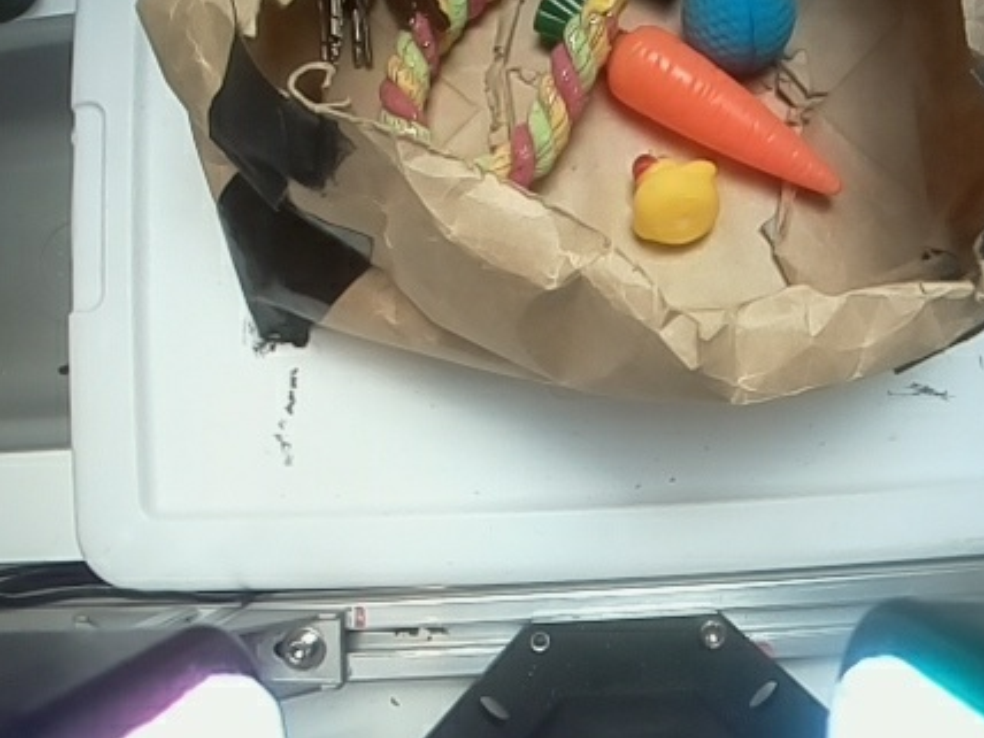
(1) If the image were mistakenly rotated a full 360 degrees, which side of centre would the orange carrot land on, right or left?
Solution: right
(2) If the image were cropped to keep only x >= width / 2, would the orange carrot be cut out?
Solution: no
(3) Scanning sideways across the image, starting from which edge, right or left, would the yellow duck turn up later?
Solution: left
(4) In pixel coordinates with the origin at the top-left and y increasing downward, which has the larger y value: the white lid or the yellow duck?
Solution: the white lid
